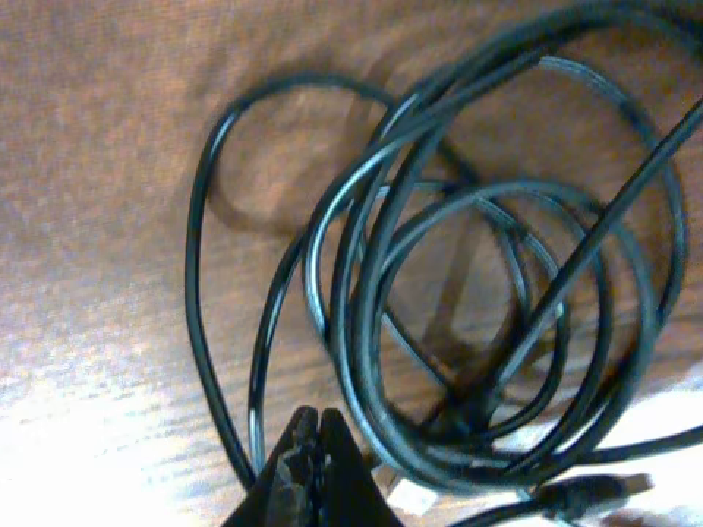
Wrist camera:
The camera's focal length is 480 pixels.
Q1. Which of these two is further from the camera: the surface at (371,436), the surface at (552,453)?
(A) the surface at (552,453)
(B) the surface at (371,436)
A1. (A)

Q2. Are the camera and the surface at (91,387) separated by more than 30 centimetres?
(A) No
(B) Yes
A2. (A)

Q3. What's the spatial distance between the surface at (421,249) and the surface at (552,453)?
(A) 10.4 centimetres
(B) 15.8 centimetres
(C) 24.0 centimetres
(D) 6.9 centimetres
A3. (D)

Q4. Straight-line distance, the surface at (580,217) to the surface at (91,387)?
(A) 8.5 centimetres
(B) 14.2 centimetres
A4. (B)

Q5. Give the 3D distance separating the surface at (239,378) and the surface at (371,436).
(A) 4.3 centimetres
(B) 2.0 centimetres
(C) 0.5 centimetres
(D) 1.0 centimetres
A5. (A)

